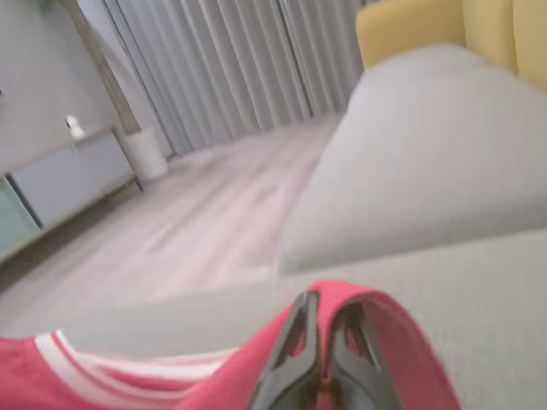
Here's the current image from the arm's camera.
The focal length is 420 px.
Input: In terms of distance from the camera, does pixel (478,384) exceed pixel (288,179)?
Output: No.
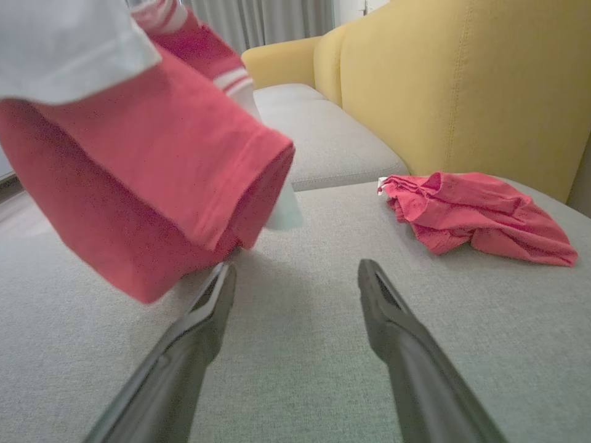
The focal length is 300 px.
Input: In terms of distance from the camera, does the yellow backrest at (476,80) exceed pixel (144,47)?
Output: Yes.
